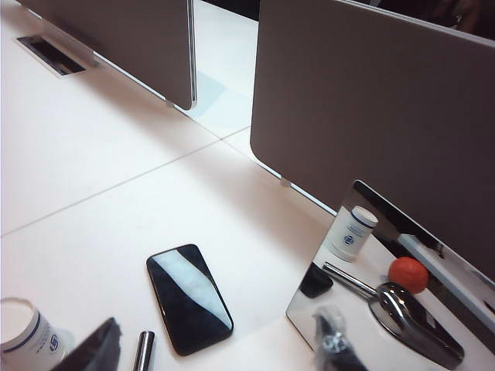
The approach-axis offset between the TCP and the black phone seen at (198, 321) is 23.7 cm.
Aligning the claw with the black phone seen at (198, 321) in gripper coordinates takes 6.6 cm to the left and 31.3 cm down.
